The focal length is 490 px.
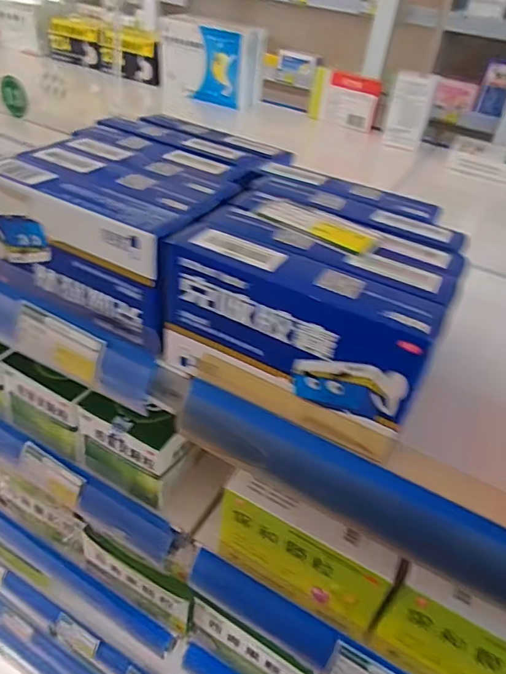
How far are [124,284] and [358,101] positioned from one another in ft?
1.980

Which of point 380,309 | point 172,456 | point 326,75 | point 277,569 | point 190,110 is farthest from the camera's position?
point 190,110

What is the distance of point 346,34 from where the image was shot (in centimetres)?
151.5

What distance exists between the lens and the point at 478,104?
1.365 metres

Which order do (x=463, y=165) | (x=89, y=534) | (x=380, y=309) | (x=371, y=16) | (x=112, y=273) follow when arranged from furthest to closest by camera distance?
1. (x=371, y=16)
2. (x=463, y=165)
3. (x=89, y=534)
4. (x=112, y=273)
5. (x=380, y=309)

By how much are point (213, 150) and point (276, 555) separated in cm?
30.2

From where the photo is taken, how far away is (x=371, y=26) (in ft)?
4.687

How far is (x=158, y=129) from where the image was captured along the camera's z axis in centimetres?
40.5

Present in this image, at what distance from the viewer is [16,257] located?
32.3 cm

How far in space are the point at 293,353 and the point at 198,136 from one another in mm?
239

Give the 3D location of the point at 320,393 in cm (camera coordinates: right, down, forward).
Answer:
(3.4, 2.8, 24.8)

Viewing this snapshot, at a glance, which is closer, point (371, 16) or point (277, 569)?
point (277, 569)

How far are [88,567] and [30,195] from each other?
44.8 cm

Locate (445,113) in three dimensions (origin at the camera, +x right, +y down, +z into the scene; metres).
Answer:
(0.553, -0.643, 1.410)

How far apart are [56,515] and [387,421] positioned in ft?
1.475

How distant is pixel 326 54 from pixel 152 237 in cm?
160.0

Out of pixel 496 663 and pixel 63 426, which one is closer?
pixel 496 663

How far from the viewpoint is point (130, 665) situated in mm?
669

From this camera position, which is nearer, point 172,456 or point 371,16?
point 172,456

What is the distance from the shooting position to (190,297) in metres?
0.260

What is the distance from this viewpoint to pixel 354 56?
4.985 ft

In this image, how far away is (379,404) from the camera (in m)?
0.233

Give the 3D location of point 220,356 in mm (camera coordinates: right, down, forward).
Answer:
(-18, 11, 273)
